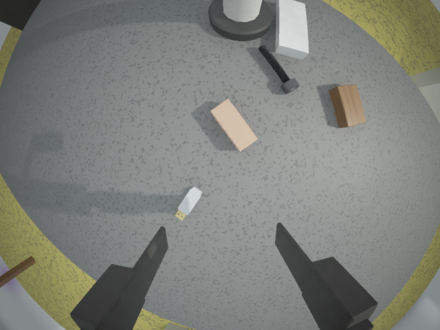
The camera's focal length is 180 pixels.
Tell me how far into the scene the bolt seen at x=279, y=71 sits, measured from the camera. Use inches. Round it.
=> Close to 7 inches.
distance the spot at pixel x=214, y=66 and the spot at pixel x=98, y=15
Use inches. Round it.
=> They're about 11 inches apart.
What is the depth value of the spot at pixel x=98, y=15 (inches)? Round it.
=> Close to 8 inches.
For the USB stick seen at x=188, y=203 and the block seen at x=234, y=125, which is farther from the camera?
=> The USB stick is further.
Estimate the true distance between the block seen at x=234, y=125 and the bolt seen at x=279, y=71. Use inches. Round it.
=> roughly 4 inches
From the camera, how far is the spot at pixel x=89, y=217 (inches)? Round it.
=> The spot at pixel x=89, y=217 sits about 9 inches away.
